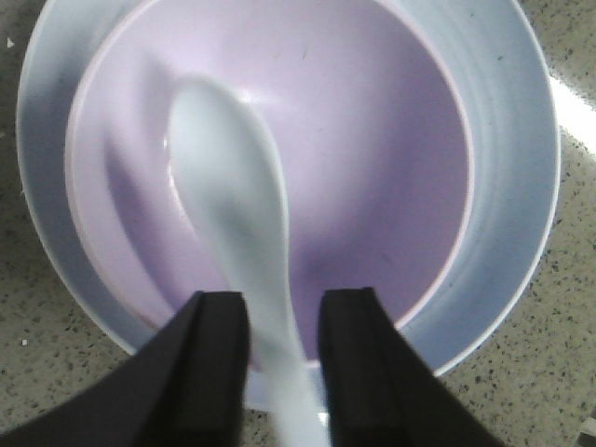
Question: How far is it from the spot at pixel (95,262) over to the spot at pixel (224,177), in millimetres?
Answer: 50

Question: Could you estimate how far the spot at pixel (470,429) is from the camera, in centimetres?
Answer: 6.8

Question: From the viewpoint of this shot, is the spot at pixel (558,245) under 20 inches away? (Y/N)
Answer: Y.

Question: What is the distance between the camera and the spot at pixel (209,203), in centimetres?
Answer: 17.7

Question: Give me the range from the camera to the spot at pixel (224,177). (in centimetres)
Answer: 16.1

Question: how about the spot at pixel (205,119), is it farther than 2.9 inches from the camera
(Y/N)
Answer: Y.

